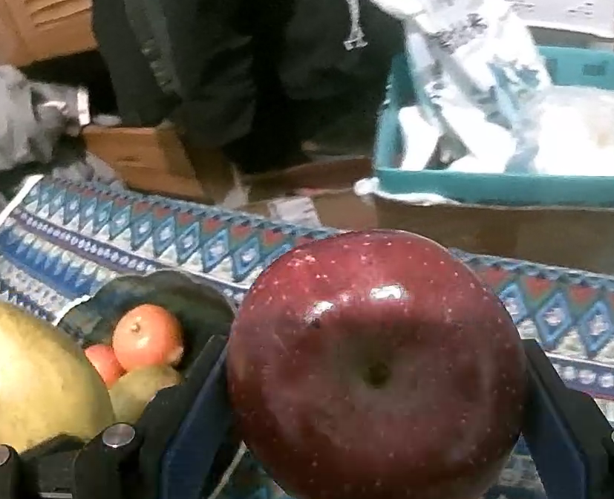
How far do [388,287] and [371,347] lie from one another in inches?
0.49

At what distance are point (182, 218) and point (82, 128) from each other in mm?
717

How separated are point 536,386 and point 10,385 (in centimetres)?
15.0

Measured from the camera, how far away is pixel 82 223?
52.6 cm

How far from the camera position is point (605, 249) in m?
0.49

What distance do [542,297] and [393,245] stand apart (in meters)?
0.28

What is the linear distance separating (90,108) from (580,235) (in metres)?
1.08

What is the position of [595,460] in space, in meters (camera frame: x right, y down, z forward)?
(0.048, 0.038, 0.062)

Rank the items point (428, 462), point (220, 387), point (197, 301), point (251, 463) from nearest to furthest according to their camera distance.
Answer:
1. point (428, 462)
2. point (220, 387)
3. point (251, 463)
4. point (197, 301)

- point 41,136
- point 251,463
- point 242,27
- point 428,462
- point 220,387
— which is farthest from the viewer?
point 41,136

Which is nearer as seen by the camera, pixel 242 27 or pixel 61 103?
pixel 242 27

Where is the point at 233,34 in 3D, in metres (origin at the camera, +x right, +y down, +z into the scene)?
(-0.103, -0.278, 0.549)

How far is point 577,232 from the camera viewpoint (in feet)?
1.57

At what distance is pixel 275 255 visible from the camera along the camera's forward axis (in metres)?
0.42

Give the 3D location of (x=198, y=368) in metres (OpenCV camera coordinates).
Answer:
(-0.026, 0.028, 0.104)

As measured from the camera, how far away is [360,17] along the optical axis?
1.583 feet

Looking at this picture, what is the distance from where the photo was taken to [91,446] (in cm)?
7.5

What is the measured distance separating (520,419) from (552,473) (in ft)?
0.05

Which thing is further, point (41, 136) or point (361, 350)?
point (41, 136)

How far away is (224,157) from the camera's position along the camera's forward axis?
99.8 centimetres

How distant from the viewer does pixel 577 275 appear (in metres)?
0.32

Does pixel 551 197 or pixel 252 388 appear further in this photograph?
pixel 551 197

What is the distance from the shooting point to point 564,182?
1.399ft
